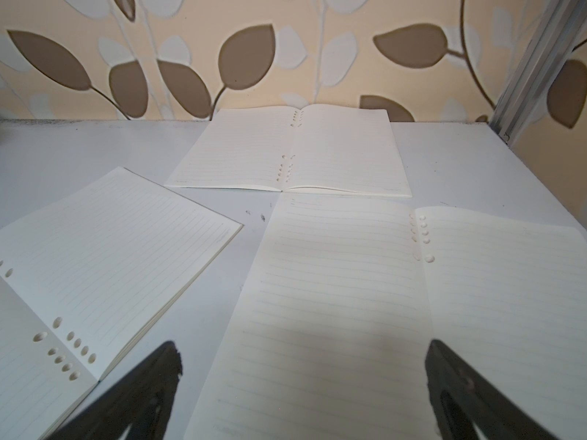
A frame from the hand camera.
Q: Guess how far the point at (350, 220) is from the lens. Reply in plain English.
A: Maybe 0.26 m.
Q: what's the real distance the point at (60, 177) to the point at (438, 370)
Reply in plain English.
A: approx 0.45 m
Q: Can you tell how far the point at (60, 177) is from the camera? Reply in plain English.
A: Looks like 0.33 m.
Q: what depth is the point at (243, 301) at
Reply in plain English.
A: Maybe 0.20 m.
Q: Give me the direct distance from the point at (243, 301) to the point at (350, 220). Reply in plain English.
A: Somewhere around 0.13 m.
